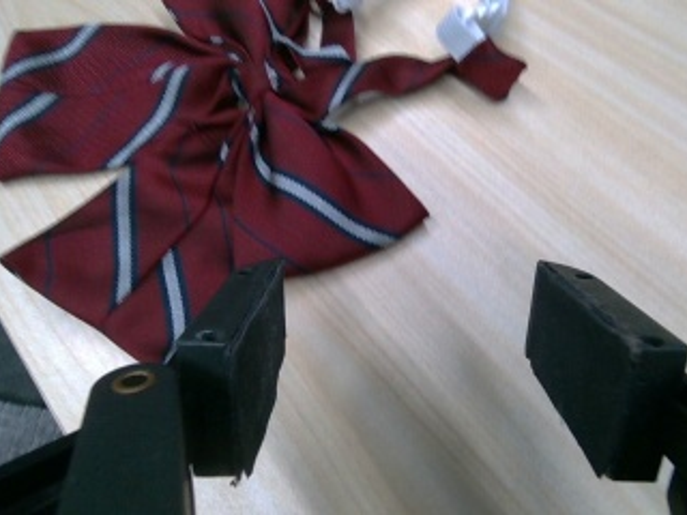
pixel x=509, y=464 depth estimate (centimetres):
11.8
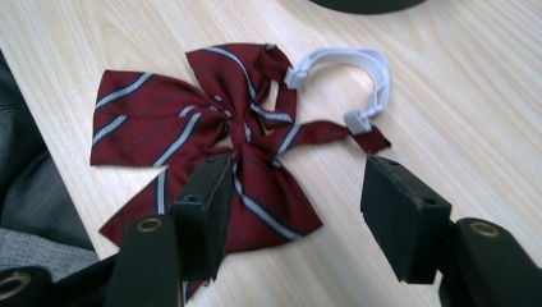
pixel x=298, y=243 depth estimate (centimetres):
15.7
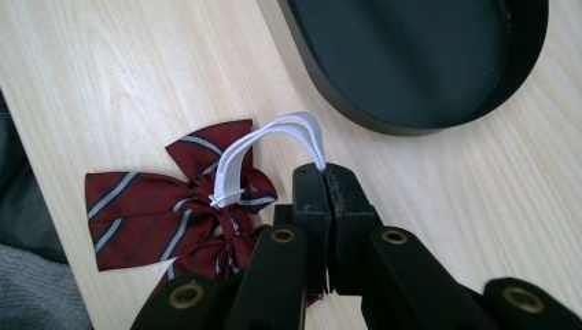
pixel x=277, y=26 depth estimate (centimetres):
21.0
